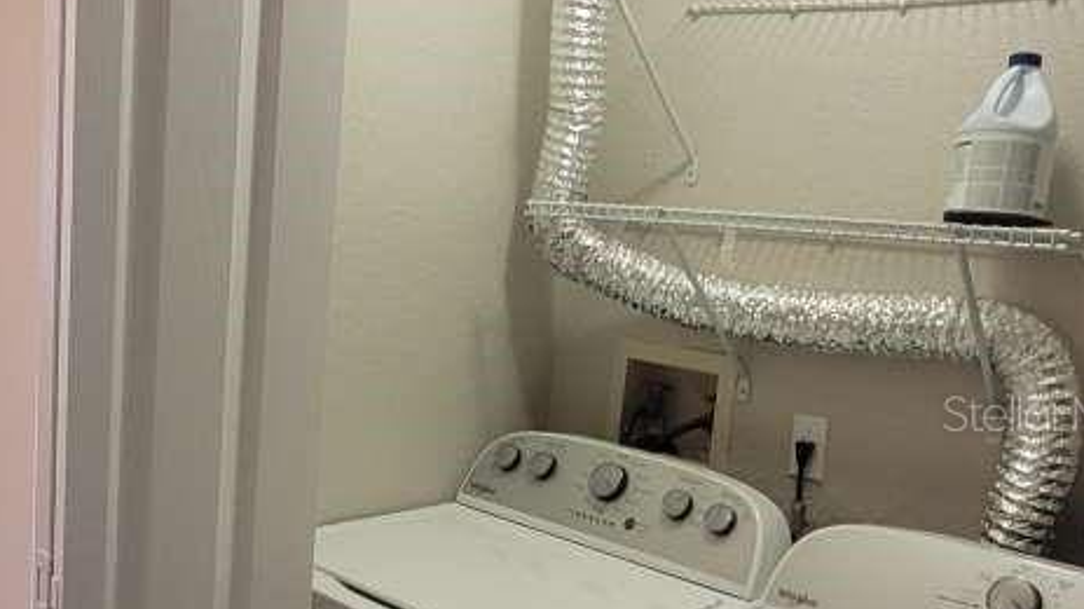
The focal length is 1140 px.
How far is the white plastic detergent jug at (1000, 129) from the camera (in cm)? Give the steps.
Opposite edges: (1014, 52), (999, 228)
Real size ≈ 25.6 cm
Size in the image = sqrt((1014 - 999)^2 + (228 - 52)^2) = 177 px
Depth = focal length * real size / size in the image = 1140 * 25.6 / 177 = 164.9 cm
